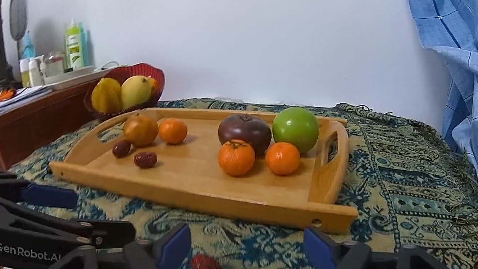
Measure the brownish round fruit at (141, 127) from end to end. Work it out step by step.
Real size: about 4.7 cm
Endpoints: (131, 144), (149, 116)
Size in the image = sqrt((149 - 131)^2 + (144 - 116)^2) = 33 px
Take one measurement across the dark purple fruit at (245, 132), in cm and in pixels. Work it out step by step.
Real size: about 6.6 cm
Endpoints: (219, 123), (270, 141)
Size in the image = sqrt((270 - 219)^2 + (141 - 123)^2) = 54 px
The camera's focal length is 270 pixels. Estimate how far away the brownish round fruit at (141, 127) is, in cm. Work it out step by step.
Depth = focal length * real size / size in the image = 270 * 4.7 / 33 = 38.5 cm
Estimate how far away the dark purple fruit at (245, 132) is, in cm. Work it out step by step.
Depth = focal length * real size / size in the image = 270 * 6.6 / 54 = 33.0 cm
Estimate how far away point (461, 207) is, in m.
0.23
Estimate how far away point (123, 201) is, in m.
0.27
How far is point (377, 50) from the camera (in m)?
0.60
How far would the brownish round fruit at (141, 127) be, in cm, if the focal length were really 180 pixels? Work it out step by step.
Depth = focal length * real size / size in the image = 180 * 4.7 / 33 = 25.6 cm
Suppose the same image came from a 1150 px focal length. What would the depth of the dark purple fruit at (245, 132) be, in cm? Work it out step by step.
Depth = focal length * real size / size in the image = 1150 * 6.6 / 54 = 140.6 cm
